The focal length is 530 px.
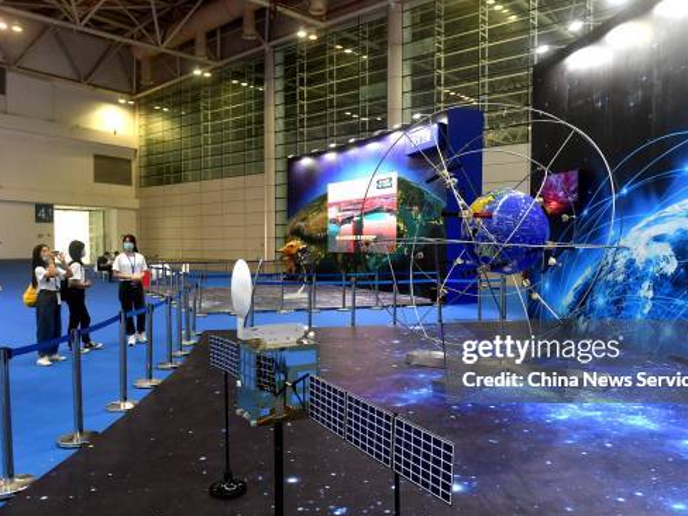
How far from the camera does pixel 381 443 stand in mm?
2155

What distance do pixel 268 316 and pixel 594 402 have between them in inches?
324

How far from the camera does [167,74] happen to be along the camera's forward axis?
31771 mm

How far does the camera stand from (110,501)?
344 centimetres

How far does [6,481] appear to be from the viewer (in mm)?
3765

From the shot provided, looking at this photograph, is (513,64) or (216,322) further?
(513,64)

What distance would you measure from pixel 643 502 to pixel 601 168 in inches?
248

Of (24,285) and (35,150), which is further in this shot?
(35,150)

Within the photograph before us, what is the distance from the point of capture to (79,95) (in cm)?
3124

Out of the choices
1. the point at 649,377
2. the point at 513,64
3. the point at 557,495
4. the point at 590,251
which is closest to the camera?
the point at 557,495

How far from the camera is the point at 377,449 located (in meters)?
2.18

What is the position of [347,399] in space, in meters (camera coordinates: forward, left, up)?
(2.34, -0.02, -0.63)

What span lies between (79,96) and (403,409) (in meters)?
32.3

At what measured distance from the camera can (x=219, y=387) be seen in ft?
20.0

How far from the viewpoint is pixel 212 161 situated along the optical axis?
2980 centimetres

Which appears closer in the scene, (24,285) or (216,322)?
(216,322)

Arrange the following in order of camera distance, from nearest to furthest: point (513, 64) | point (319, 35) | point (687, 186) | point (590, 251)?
point (687, 186) < point (590, 251) < point (513, 64) < point (319, 35)

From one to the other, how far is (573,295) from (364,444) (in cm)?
764

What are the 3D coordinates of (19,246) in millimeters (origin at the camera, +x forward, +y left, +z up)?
(29075, 17308, 627)

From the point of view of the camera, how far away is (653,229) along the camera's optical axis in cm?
700

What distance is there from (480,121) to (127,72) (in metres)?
26.1

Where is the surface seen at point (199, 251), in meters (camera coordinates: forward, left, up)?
(31.15, 8.36, 0.36)

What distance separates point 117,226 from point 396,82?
69.7ft
